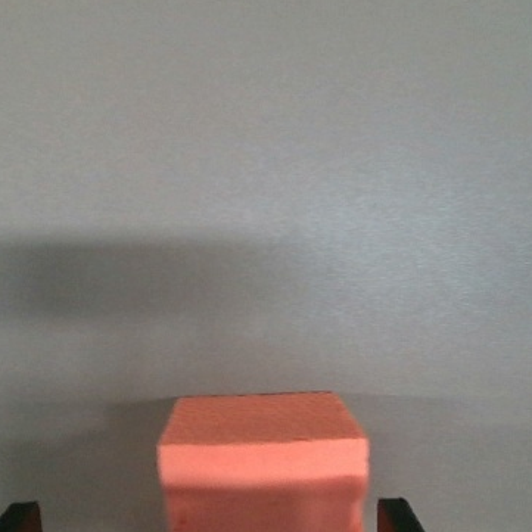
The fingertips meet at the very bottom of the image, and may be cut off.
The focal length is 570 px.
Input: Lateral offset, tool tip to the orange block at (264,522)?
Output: 0.015 meters right
